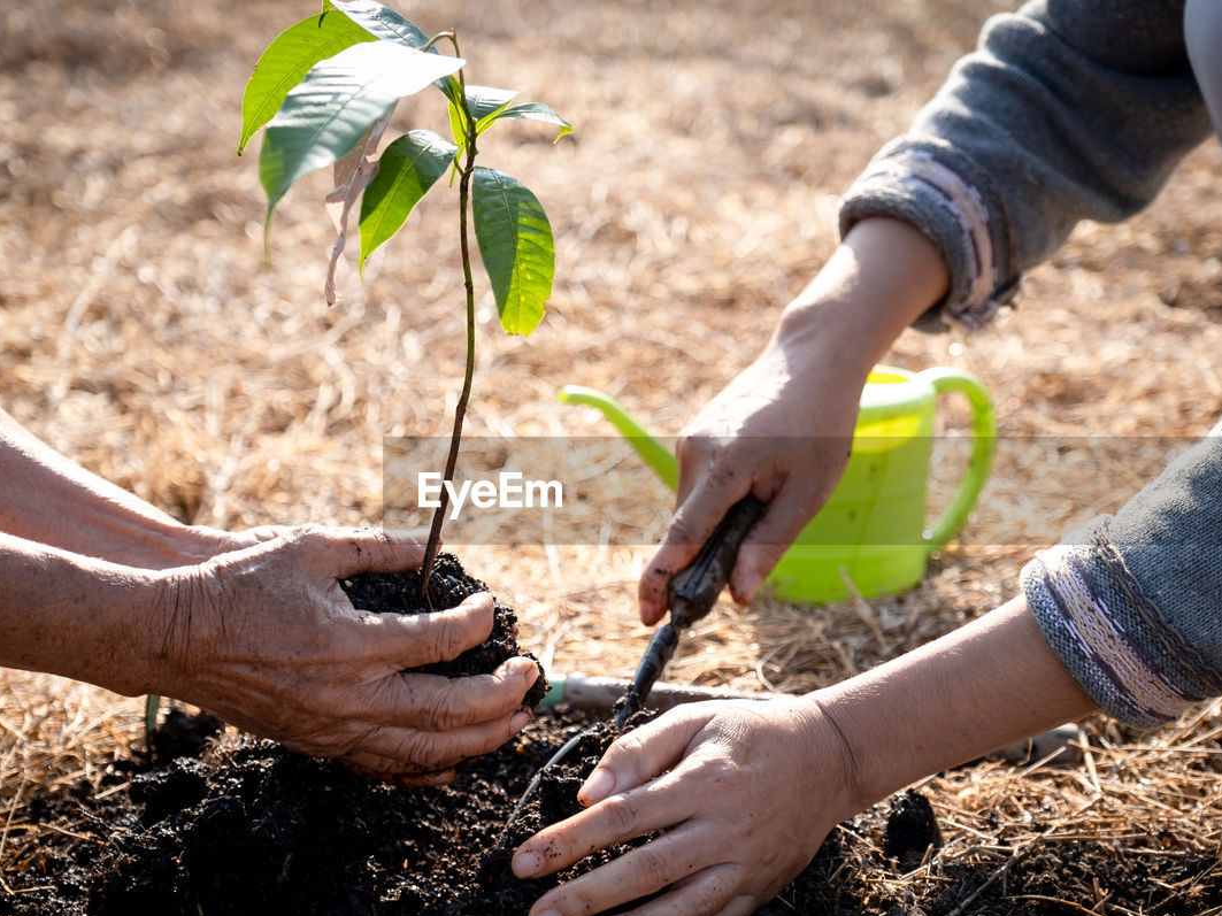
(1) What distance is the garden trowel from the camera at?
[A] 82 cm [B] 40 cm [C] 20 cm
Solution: [A] 82 cm
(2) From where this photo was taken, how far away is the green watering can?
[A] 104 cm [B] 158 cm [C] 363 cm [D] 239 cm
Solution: [A] 104 cm
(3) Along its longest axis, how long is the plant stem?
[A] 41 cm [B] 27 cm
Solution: [B] 27 cm
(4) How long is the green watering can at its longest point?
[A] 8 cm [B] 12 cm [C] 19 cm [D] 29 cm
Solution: [D] 29 cm
